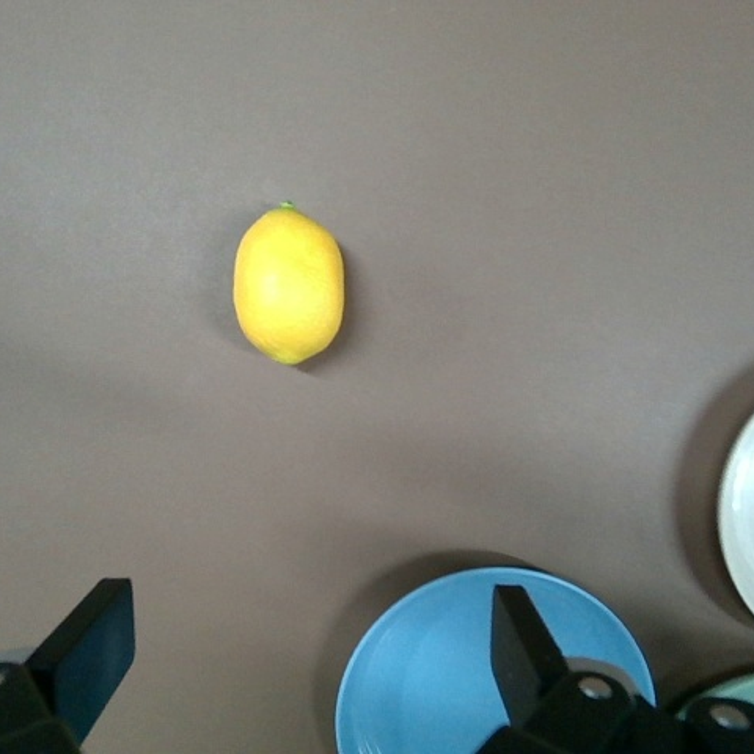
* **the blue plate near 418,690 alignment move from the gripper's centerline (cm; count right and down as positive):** (+5.3, +15.6)
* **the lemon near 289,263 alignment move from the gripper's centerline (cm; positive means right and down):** (-2.2, -11.0)
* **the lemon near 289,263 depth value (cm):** 31.0
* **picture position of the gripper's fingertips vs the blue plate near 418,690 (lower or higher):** higher
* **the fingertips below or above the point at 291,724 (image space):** above
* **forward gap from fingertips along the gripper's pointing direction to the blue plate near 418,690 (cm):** 21.5
